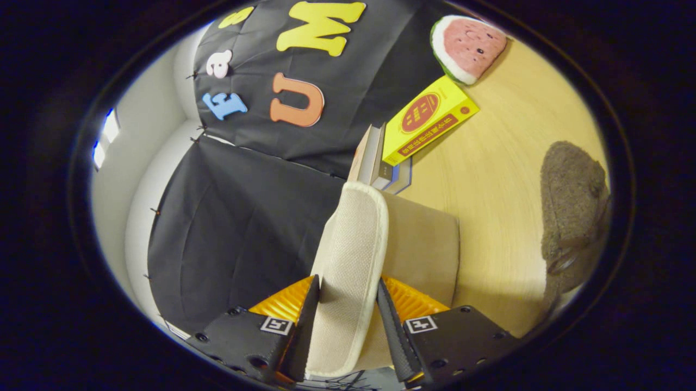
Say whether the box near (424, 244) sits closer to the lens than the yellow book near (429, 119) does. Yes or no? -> yes
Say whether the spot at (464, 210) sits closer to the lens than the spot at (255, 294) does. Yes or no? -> yes
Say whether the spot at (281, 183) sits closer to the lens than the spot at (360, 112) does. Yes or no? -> no
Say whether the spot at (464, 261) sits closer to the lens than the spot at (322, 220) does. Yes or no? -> yes
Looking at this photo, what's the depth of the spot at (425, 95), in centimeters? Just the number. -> 32.7
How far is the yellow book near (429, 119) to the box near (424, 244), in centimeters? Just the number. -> 27.3
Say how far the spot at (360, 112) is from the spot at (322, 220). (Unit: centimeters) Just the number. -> 66.6
